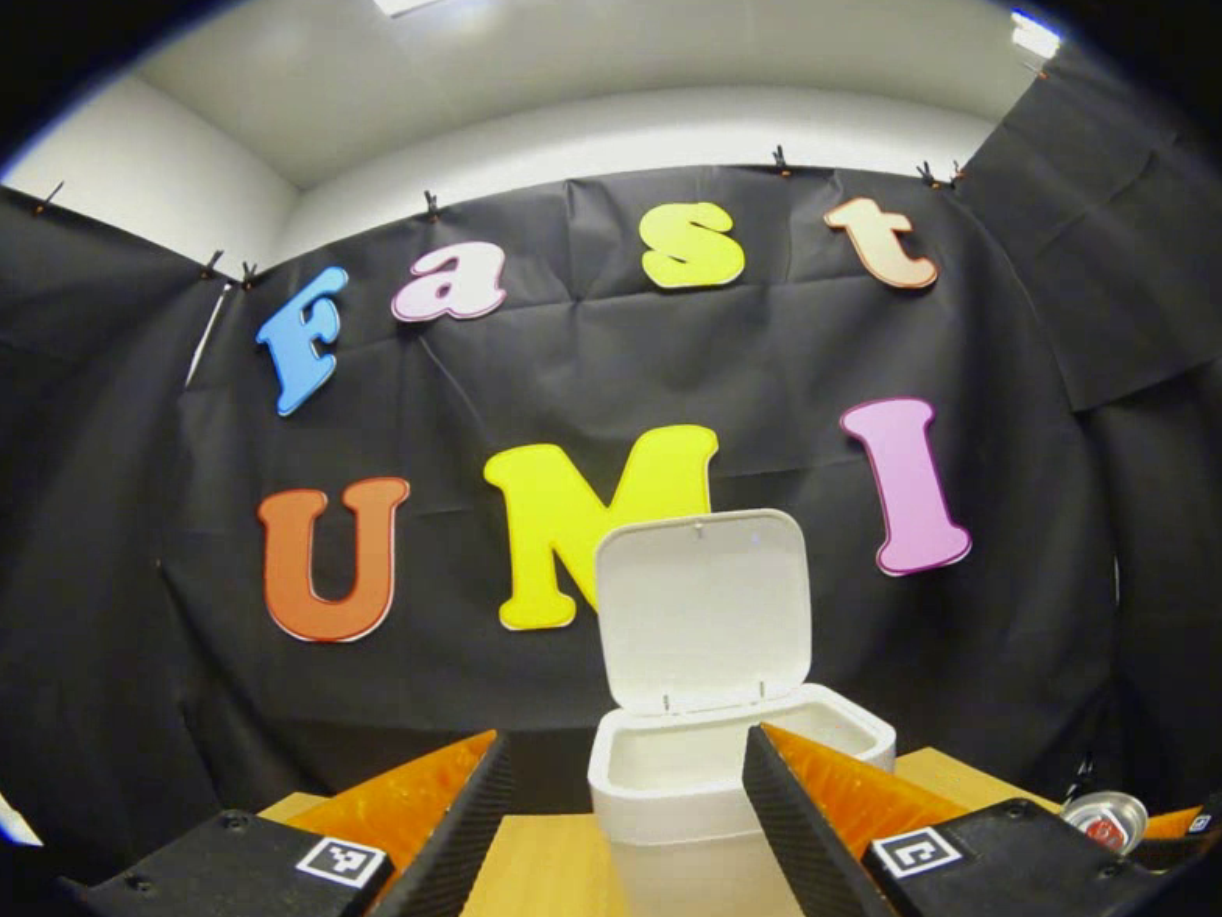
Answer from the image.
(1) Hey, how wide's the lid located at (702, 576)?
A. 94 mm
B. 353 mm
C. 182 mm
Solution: C
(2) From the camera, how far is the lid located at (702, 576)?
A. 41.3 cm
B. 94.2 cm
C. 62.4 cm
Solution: A
